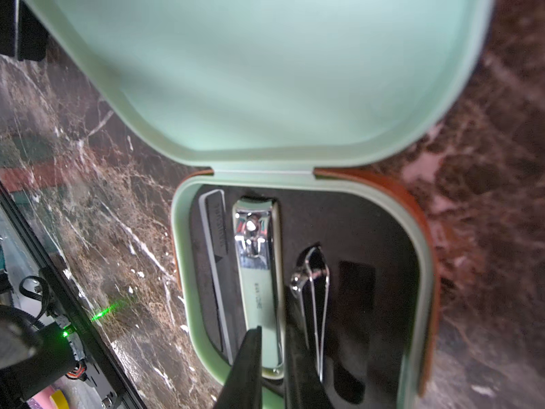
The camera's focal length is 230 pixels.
1. How much more distant from the viewpoint is the surface at (112, 150) than the surface at (346, 353)?
Options: 0.6 inches | 1.2 inches | 2.6 inches
2.6 inches
2. Which is farther out, the surface at (89, 392) or the surface at (300, 367)?
Options: the surface at (300, 367) | the surface at (89, 392)
the surface at (89, 392)
3. Is it the case that the surface at (87, 214) is closer to the camera than the surface at (258, 373)?
Options: Yes | No
No
4. Distance of the surface at (482, 131) from the lens?
Options: 8.8 inches | 1.3 inches | 2.5 inches | 4.7 inches
2.5 inches
